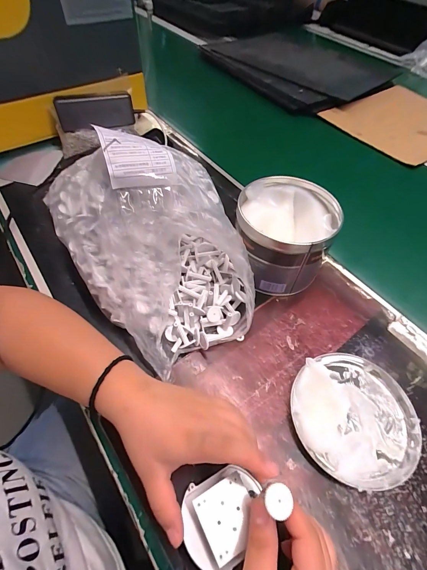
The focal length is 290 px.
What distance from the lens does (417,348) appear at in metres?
0.362

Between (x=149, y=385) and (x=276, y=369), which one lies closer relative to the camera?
(x=149, y=385)

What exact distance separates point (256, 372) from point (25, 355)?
0.818ft

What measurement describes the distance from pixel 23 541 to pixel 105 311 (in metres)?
0.214

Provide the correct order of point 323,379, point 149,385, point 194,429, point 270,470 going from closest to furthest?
point 270,470 < point 194,429 < point 149,385 < point 323,379

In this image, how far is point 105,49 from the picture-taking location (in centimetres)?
56.8

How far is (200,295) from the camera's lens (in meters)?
0.359

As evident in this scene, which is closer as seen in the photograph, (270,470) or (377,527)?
(270,470)

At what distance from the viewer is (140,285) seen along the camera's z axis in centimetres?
34.4

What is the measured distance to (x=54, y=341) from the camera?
313 mm

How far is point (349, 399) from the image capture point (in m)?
0.306

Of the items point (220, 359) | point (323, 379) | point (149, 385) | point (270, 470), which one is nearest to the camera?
point (270, 470)

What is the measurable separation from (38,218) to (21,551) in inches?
16.49

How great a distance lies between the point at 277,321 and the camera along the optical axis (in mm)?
372

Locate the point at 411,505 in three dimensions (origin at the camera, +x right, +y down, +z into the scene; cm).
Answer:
(18.3, 20.3, 26.6)

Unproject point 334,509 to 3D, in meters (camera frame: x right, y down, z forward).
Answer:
(0.110, 0.203, 0.261)

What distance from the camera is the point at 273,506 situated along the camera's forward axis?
196 millimetres

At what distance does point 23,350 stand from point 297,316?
12.57 inches

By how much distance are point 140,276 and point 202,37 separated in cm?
146.0

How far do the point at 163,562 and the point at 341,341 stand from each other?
28.5cm

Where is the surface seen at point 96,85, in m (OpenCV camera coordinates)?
(-0.224, -0.383, 0.553)

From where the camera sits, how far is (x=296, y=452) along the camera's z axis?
0.938ft
